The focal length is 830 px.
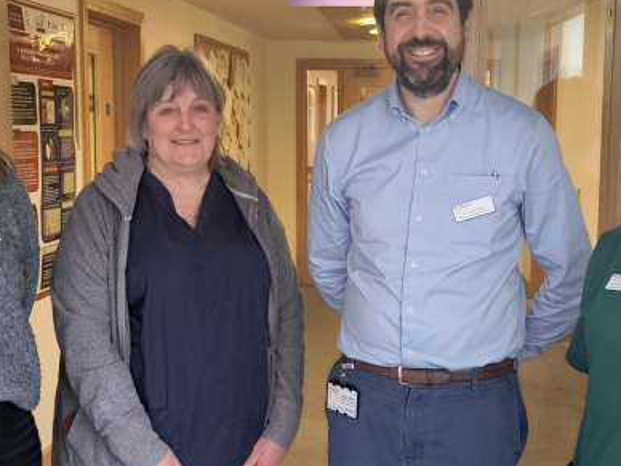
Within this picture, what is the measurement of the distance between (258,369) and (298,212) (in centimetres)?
792

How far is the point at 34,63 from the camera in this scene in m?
4.04

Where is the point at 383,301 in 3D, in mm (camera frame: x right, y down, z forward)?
(164, 156, 1870)

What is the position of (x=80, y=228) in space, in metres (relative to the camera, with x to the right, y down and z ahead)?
(-0.53, -0.01, 1.90)

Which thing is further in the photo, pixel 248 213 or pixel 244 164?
pixel 244 164

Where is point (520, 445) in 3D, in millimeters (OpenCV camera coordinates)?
(484, 490, 1907)

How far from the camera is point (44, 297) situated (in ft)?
13.7

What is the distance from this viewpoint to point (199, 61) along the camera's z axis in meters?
2.04

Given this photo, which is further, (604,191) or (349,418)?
(604,191)

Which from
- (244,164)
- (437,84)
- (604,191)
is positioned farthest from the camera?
(244,164)

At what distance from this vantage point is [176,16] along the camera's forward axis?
21.3ft

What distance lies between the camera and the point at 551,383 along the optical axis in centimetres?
253

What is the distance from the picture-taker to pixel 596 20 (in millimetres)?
2333

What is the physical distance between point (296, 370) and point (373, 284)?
0.37 m

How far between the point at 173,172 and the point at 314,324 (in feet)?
19.3

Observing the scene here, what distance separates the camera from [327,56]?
986cm

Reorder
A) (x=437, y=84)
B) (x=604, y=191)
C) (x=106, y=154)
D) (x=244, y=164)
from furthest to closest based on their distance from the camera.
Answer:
(x=244, y=164) > (x=106, y=154) > (x=604, y=191) > (x=437, y=84)

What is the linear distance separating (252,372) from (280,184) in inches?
313

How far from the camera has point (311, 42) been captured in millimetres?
9776

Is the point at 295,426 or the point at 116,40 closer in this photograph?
the point at 295,426

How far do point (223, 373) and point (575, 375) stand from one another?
1.06m

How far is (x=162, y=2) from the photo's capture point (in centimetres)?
612

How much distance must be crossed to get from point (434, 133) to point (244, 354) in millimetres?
684
